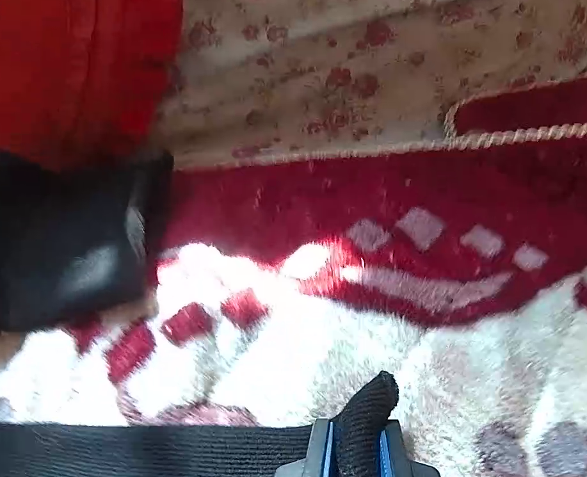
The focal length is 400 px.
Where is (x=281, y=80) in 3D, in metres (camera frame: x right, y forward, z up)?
(-0.014, 0.331, 0.141)

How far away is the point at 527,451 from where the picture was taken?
0.108m

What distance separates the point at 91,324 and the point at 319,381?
113mm

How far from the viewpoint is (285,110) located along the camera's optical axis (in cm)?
34.6

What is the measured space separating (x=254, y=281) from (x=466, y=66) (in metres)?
0.289

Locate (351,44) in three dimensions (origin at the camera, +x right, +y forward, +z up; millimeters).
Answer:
(44, 317, 174)

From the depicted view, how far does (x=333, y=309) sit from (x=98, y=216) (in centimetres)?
13.6

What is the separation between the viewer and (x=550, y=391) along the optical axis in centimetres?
12.2

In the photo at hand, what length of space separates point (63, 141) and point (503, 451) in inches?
14.25

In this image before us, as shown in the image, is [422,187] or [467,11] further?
[467,11]

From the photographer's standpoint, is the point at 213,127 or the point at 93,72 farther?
the point at 213,127

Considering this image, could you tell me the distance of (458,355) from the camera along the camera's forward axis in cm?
13.9

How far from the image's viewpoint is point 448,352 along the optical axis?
141 mm

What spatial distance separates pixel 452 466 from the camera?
109mm

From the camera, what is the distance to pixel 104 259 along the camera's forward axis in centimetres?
17.8

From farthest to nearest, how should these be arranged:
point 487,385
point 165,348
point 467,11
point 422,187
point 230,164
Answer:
point 467,11 > point 230,164 > point 422,187 > point 165,348 > point 487,385

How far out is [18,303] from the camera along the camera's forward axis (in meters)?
0.175

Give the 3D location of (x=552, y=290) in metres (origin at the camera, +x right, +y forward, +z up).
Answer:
(0.121, 0.156, -0.019)

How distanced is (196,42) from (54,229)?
0.205m

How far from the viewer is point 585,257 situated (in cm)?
16.8

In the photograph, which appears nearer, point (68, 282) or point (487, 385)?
point (487, 385)

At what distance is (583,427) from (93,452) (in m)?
0.190

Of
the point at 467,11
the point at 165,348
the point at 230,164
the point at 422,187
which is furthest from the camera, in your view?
the point at 467,11
